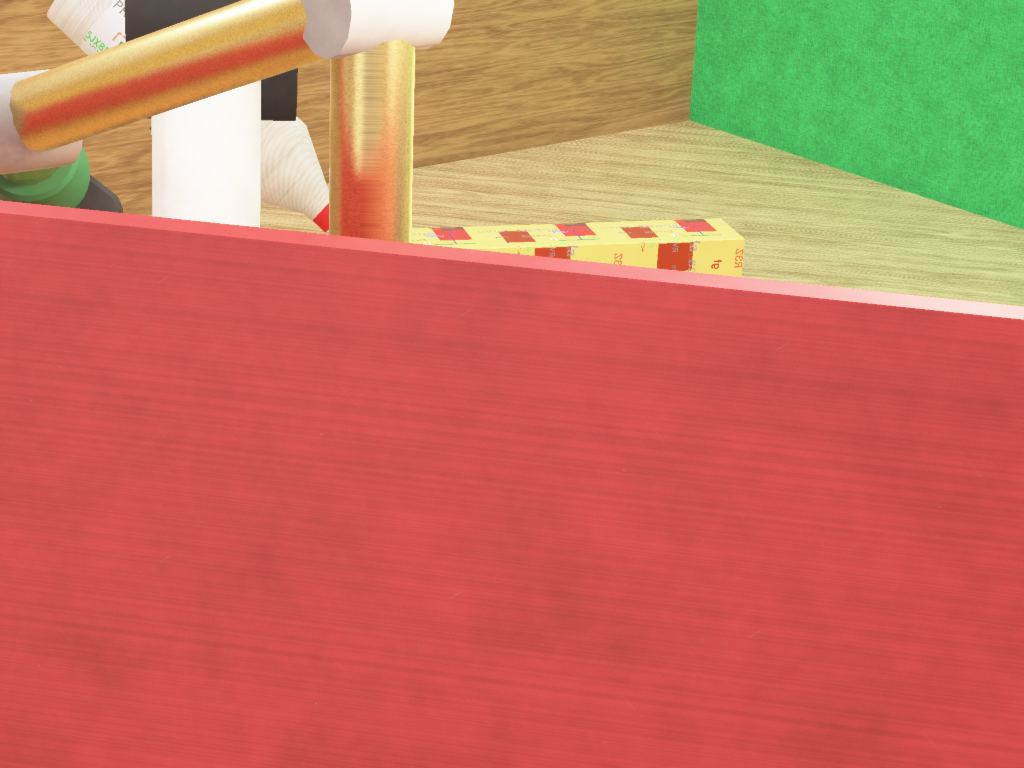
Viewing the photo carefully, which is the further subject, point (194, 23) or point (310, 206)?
point (310, 206)

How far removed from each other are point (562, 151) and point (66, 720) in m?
4.653

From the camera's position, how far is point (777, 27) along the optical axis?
19.322ft

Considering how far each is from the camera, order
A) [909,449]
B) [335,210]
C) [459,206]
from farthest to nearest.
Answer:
[459,206] → [335,210] → [909,449]

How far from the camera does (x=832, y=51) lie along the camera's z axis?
226.75 inches

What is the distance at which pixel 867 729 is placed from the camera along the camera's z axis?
1191mm

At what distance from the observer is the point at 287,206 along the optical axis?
2052 mm

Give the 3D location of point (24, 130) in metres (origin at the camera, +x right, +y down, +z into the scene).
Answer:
(-0.286, -0.148, 1.338)

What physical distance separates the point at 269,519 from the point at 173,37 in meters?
0.277

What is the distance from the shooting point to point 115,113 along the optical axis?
130.5 centimetres

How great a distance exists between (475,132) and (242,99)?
13.168ft

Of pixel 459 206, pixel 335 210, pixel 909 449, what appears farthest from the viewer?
pixel 459 206

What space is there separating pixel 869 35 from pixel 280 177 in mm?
3848

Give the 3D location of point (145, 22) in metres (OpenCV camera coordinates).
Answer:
(-0.273, -0.269, 1.700)

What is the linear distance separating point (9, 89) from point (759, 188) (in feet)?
14.379

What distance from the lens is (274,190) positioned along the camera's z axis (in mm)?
2035

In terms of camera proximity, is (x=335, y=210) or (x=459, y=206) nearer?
(x=335, y=210)

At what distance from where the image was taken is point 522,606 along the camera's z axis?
1203 mm

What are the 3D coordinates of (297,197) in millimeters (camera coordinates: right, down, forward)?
(-192, -167, 2043)

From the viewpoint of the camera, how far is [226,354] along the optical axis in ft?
3.882

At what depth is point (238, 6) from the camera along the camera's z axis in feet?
4.089

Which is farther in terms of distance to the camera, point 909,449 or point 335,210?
point 335,210

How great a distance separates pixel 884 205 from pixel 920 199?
119 millimetres
